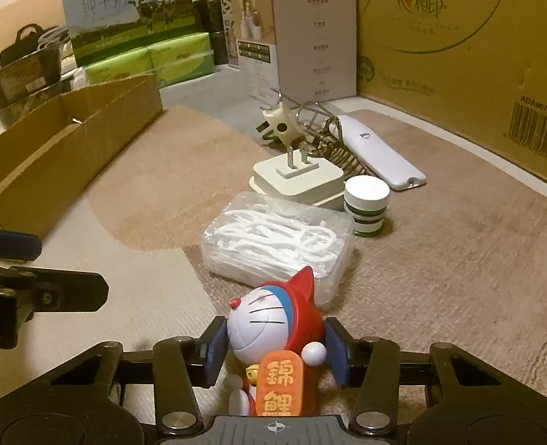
At what distance from the camera does the surface at <17, 256> appear?
(A) 34.8 cm (B) 17.6 cm
Answer: B
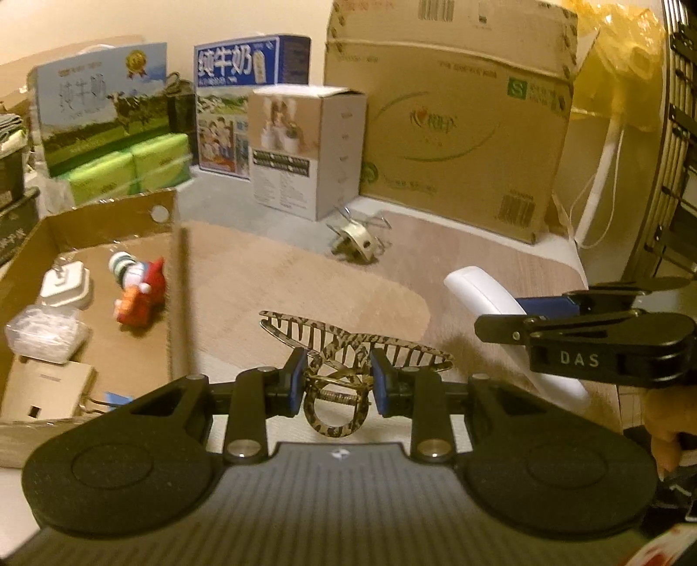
At what distance from the camera does the surface at <526, 305> appear?
(A) 12.2 cm (B) 21.1 cm
Answer: B
